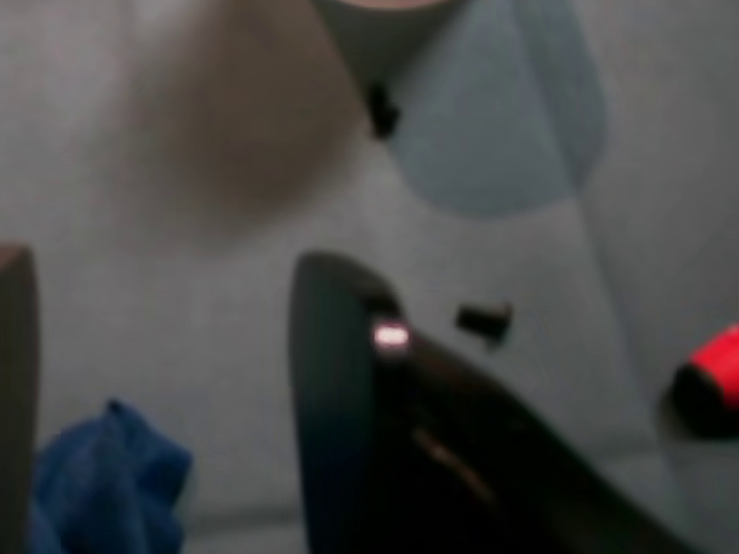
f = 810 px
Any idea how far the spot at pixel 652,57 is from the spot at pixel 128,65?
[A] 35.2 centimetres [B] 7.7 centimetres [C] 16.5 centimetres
[C] 16.5 centimetres
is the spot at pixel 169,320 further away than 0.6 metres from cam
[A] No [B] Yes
[A] No
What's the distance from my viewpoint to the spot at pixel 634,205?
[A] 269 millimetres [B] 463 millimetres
[A] 269 millimetres
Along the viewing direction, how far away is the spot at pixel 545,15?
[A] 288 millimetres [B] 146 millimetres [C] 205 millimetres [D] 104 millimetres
[A] 288 millimetres
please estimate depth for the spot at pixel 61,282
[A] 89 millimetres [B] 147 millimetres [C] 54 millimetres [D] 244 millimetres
[D] 244 millimetres
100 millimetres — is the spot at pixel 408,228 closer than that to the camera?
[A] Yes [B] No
[B] No
